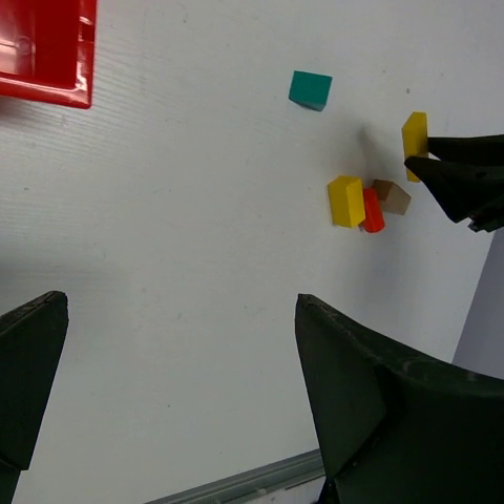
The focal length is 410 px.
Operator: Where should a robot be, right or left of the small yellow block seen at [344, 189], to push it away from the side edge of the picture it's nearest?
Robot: Right.
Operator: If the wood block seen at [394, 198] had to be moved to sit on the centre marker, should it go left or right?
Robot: Left.
